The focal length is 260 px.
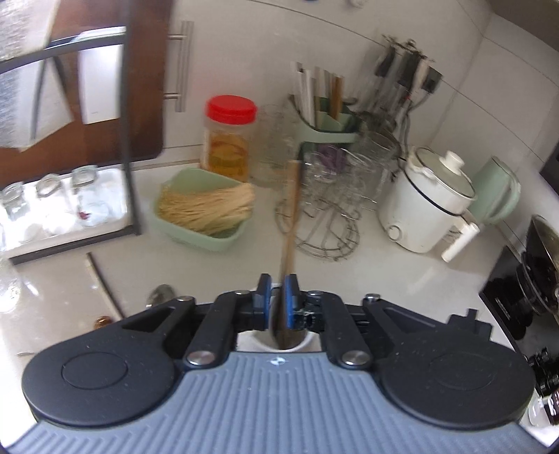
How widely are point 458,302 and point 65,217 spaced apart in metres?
0.762

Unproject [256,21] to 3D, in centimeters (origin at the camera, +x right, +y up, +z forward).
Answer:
(-3.9, 34.6, 36.0)

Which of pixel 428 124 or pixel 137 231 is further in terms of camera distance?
pixel 428 124

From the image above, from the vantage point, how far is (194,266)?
0.362m

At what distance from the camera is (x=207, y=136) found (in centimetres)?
42.5

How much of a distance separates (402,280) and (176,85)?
1.713ft

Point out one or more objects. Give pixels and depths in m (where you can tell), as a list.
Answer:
- wooden chopstick (292, 217)
- white rice cooker (430, 206): 0.436 m

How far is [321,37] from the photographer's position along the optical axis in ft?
1.445

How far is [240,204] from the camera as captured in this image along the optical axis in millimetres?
363

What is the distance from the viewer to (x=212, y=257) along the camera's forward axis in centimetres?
38.3

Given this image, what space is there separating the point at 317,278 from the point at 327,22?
0.497 meters

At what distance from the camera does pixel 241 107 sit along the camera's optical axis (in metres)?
0.402

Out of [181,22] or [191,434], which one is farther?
[181,22]

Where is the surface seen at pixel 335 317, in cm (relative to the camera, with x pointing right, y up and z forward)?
(1.9, -3.3, 8.2)

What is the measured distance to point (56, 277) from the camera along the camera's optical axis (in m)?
0.269

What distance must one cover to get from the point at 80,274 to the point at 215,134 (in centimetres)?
30.9

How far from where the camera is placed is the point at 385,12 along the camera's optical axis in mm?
434

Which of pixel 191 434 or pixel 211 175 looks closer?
pixel 191 434
